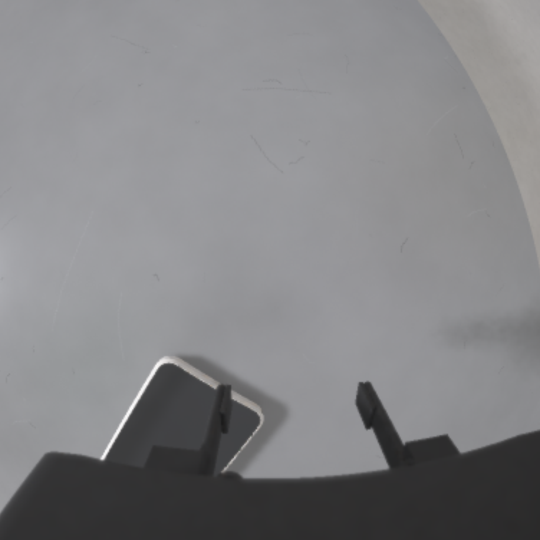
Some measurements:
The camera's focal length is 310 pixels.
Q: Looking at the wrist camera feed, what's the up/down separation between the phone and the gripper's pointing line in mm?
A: down: 50 mm
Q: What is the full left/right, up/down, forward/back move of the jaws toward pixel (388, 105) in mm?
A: right: 71 mm, up: 140 mm, forward: 101 mm
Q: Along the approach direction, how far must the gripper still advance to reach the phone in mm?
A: approx. 45 mm
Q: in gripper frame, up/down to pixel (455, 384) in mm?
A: down: 57 mm
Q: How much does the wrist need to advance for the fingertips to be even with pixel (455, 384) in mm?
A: approx. 75 mm
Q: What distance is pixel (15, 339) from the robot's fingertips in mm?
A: approx. 187 mm
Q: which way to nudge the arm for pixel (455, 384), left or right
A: right
